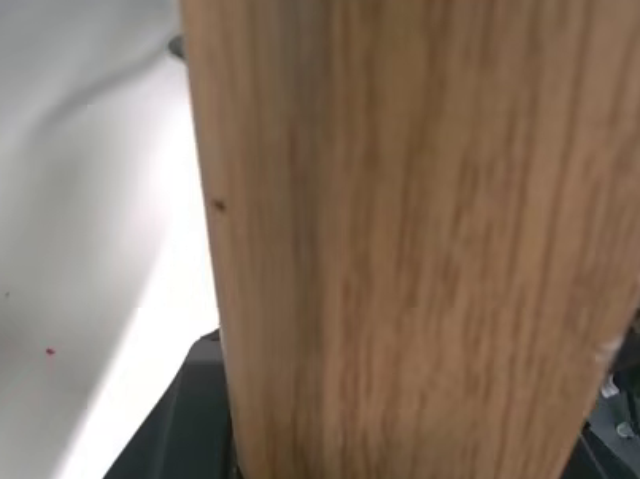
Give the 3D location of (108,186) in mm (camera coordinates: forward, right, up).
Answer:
(266, -90, 23)

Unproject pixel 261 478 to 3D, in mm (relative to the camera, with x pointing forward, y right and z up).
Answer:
(60, -6, -24)

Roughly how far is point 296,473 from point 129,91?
0.890 feet

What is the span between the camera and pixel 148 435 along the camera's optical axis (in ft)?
0.22

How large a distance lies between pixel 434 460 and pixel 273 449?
15 mm

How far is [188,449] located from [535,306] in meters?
0.04

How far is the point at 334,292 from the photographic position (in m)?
0.05

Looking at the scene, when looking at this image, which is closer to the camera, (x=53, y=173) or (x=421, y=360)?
(x=421, y=360)

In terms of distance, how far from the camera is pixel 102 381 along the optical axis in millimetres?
226

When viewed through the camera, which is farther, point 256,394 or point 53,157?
point 53,157

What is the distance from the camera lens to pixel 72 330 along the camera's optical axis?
0.23 metres

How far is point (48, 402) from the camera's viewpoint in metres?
0.21

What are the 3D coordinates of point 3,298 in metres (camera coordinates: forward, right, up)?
(0.211, -0.109, -0.020)

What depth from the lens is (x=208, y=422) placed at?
67 mm

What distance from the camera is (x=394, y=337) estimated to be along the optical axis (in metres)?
0.05

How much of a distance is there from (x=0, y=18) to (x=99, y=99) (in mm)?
49

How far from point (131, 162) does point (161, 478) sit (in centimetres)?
23.9

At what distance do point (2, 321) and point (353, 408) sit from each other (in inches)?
7.42

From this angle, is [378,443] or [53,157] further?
[53,157]

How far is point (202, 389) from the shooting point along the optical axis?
0.234 ft

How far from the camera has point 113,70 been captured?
295mm
